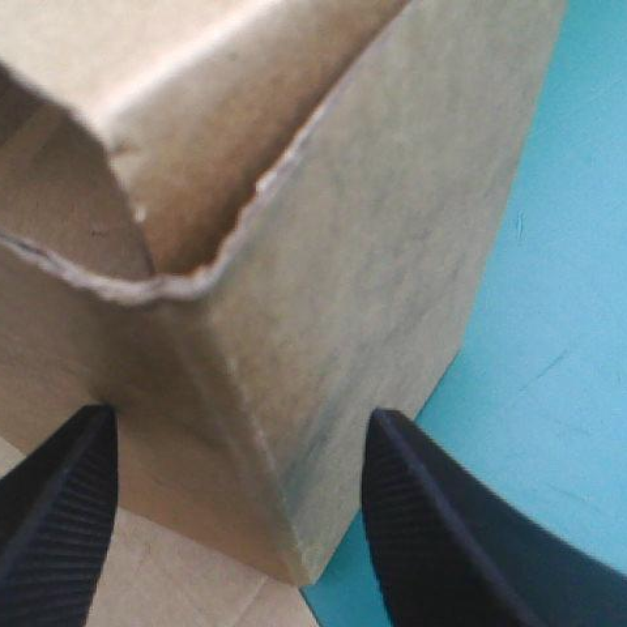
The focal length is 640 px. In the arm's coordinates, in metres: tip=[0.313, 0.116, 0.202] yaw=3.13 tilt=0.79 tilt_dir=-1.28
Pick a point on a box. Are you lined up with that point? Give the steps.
Box: at (366, 261)
Going straight down, the gripper lands at: (240, 452)
Error right in the picture ~ 0.027 m
Error up in the picture ~ 0.028 m
Picture right, in the arm's axes = (cos(yaw), sin(yaw)) = (cos(3.13), sin(3.13)) = (-1.000, 0.012)
Picture up, in the arm's axes = (-sin(yaw), cos(yaw)) = (-0.012, -1.000)
Move = error right * picture right + error up * picture up = 0.027 * (-1.000, 0.012) + 0.028 * (-0.012, -1.000) = (-0.027, -0.028) m
Goal = tip + move = (0.313, 0.116) + (-0.027, -0.028) = (0.286, 0.088) m
Length of the move = sqrt((-0.027)**2 + (-0.028)**2) = 0.039 m
Lined up (within 0.02 m)? 0.039 >= 0.02, so no
